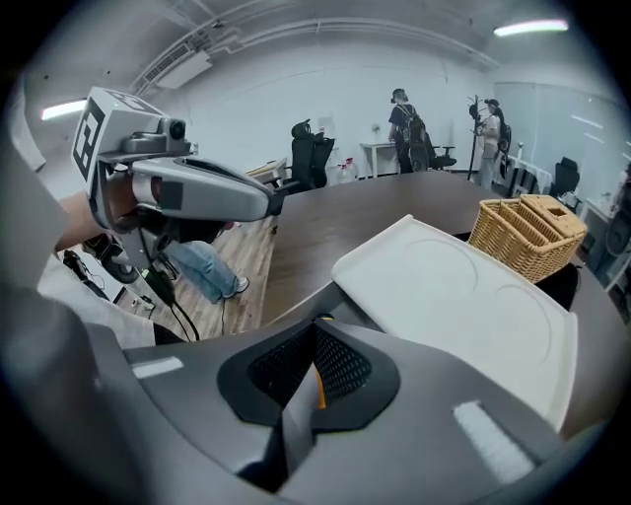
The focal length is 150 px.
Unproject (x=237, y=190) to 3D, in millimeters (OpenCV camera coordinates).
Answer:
(-51, -36, 86)

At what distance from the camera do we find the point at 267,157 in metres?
2.38

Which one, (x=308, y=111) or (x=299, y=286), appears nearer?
(x=299, y=286)

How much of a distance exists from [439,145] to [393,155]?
102.2 cm

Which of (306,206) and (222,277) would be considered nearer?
(306,206)

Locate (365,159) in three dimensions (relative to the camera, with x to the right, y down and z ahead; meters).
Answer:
(0.883, -1.580, 2.396)

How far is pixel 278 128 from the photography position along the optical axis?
2.09 meters

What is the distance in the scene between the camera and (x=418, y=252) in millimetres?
142

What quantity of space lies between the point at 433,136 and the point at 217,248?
4.17 m

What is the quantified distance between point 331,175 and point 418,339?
2.44m

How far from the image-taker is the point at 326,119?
2.02 metres

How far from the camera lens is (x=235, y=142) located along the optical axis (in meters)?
2.18

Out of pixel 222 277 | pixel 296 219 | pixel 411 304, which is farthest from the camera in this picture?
pixel 222 277

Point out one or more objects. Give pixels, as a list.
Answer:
- screwdriver (320, 390)

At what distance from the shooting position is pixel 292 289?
226mm

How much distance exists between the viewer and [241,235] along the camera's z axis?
2053 millimetres

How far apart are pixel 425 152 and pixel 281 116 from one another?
2261 mm

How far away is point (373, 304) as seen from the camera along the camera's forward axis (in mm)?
116
